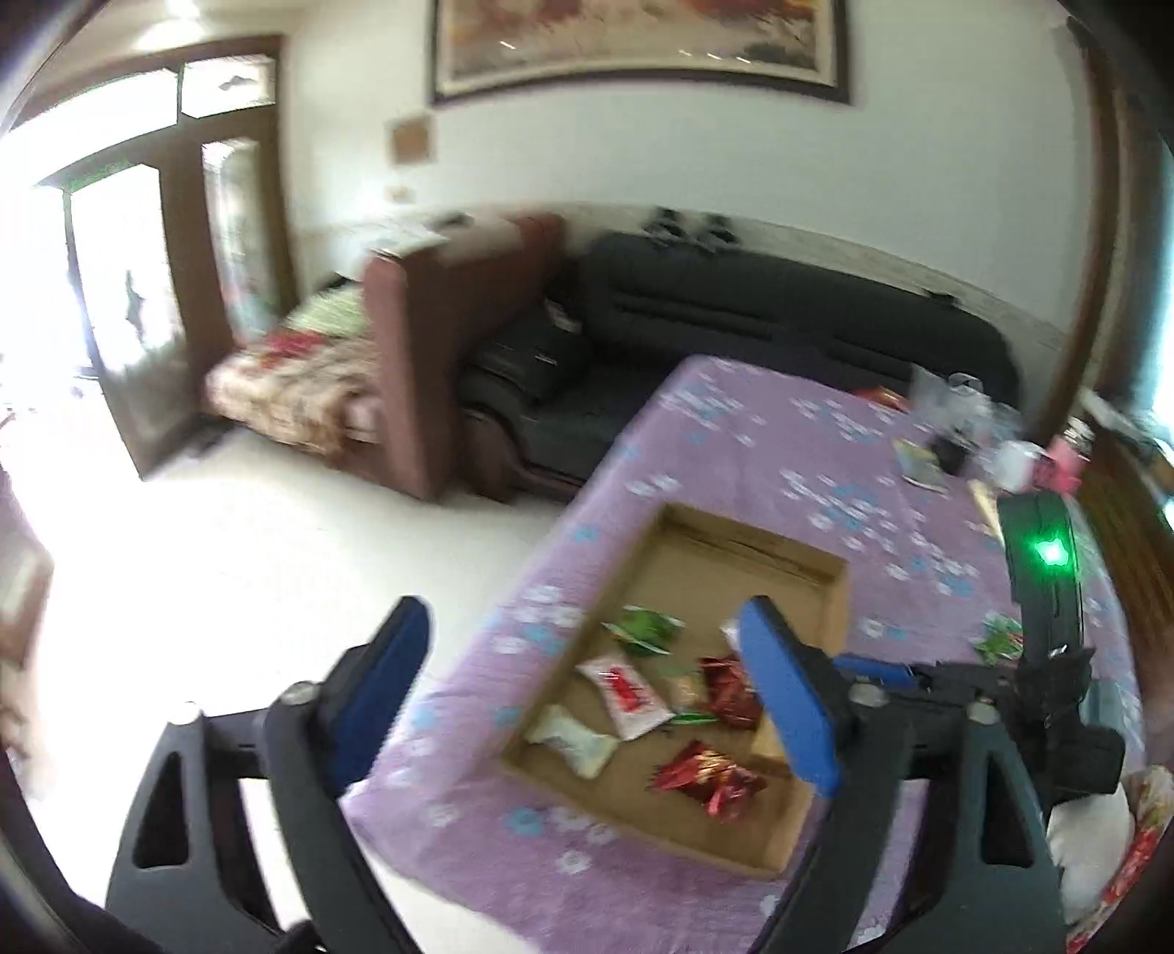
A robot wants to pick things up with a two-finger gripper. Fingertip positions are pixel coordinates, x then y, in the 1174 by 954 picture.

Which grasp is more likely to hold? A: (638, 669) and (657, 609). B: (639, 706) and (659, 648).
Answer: A

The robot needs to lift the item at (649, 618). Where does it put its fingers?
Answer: [[627, 664], [668, 607]]

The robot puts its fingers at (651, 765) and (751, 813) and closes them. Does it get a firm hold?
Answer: Yes

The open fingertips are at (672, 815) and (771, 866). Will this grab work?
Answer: No

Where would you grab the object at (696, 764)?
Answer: [[685, 820], [731, 754]]

